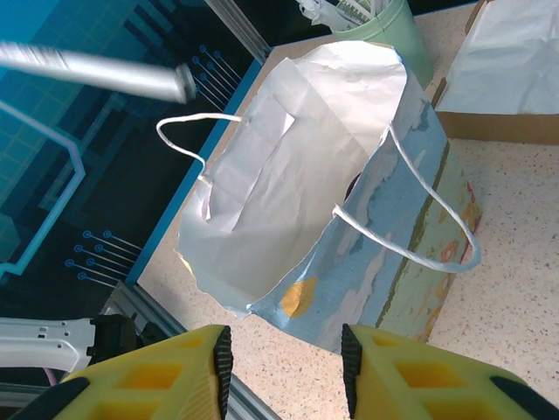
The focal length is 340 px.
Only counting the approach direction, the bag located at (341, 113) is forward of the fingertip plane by 0.30 metres.
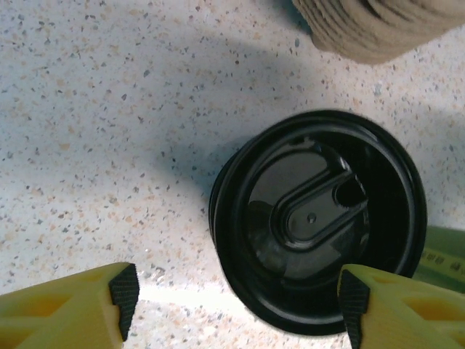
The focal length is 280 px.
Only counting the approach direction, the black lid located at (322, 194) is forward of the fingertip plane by 0.04 metres.
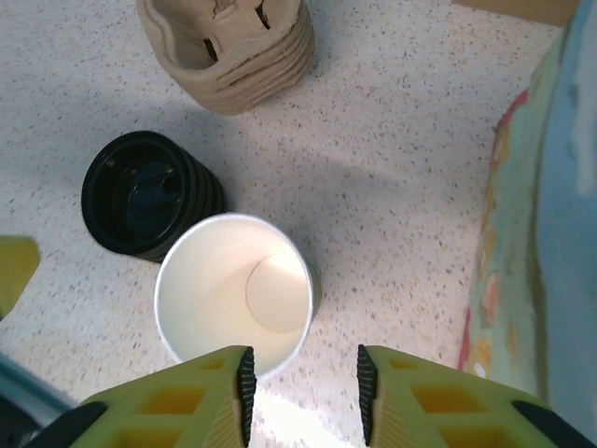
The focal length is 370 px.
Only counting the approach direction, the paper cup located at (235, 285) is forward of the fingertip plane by 0.16 metres.
